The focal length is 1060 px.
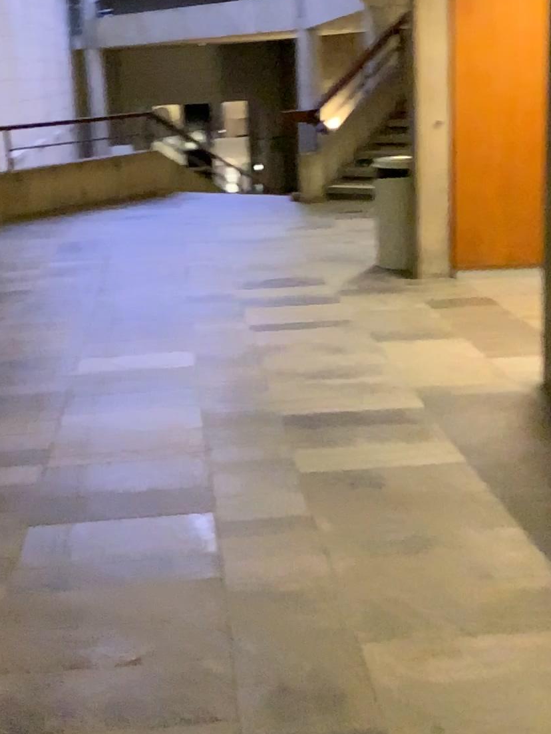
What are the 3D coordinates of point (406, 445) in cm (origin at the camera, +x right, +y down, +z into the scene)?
(47, 28, 386)

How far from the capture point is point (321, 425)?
4.10 metres

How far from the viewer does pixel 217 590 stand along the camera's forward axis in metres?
2.87

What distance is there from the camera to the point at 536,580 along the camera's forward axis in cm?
286

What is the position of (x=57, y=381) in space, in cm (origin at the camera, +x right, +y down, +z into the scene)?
(-98, 6, 474)

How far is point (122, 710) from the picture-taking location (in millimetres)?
2362

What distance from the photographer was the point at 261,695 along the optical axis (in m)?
2.41

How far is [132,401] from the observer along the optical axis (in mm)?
4462

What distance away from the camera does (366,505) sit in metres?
3.36

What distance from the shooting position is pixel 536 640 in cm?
258

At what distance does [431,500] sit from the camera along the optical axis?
3377mm
